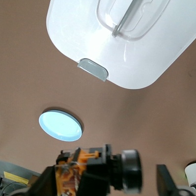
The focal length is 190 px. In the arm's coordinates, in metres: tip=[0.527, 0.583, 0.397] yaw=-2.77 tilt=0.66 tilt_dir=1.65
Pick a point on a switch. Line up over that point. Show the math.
Switch: pixel (76, 171)
Going straight down, the gripper lands at: (141, 44)
Offset right in the image ≈ -0.016 m
Offset up in the image ≈ 0.025 m (as if seen from straight overhead; perspective puts the point's pixel below the landing spot)
Image right, in the arm's axes = (cos(yaw), sin(yaw)) = (cos(-2.77), sin(-2.77)) = (-0.932, -0.363)
Image up, in the arm's axes = (-sin(yaw), cos(yaw)) = (0.363, -0.932)
Move = offset right * image right + offset up * image up = -0.016 * (-0.932, -0.363) + 0.025 * (0.363, -0.932) = (0.024, -0.017) m
Goal = tip + move = (0.527, 0.583) + (0.024, -0.017) = (0.551, 0.566) m
Length of the move = sqrt(0.024^2 + (-0.017)^2) = 0.029 m
Already lined up (within 0.02 m)? 0.029 >= 0.02, so no
